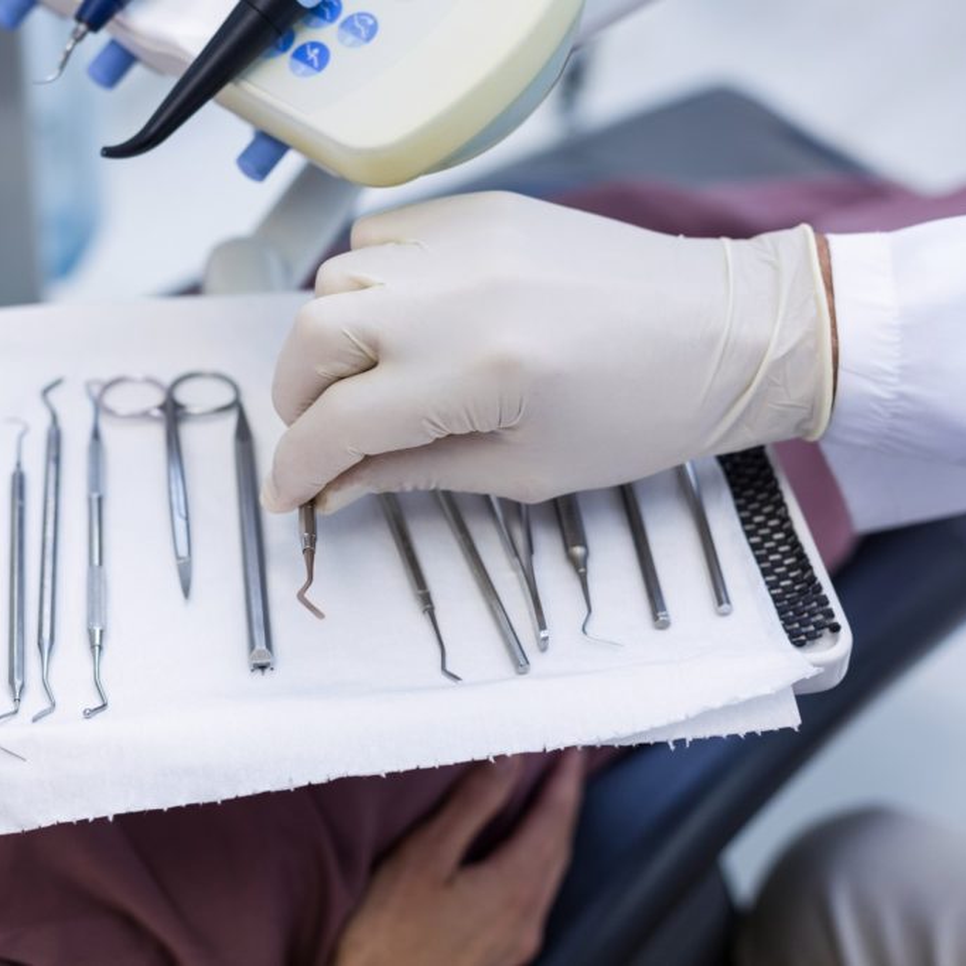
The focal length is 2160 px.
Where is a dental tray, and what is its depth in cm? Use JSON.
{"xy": [299, 641], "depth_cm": 89.4}
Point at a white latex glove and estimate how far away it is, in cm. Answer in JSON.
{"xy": [542, 355], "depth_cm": 88.0}
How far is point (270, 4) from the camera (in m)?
0.905
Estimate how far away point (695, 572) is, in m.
0.915
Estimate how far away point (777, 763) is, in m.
1.140
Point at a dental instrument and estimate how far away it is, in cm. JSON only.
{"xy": [14, 597], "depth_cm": 90.0}
